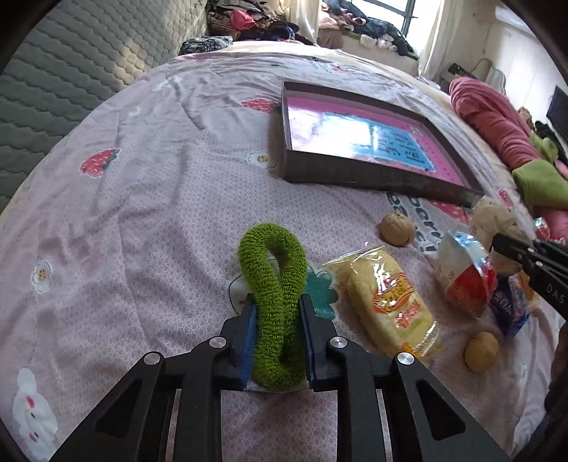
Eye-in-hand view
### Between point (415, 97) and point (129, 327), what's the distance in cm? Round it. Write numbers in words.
Eighty-seven centimetres.

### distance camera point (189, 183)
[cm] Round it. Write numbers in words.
Eighteen centimetres.

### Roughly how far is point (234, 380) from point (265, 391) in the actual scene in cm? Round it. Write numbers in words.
Five centimetres.

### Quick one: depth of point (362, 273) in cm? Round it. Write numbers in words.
Thirteen centimetres.

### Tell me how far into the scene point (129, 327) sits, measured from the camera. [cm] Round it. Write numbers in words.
Eleven centimetres.

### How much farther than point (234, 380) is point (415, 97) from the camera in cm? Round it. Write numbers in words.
Forty-four centimetres.

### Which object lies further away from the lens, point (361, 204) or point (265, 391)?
Point (361, 204).

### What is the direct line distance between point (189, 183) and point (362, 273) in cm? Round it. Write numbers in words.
Sixteen centimetres.

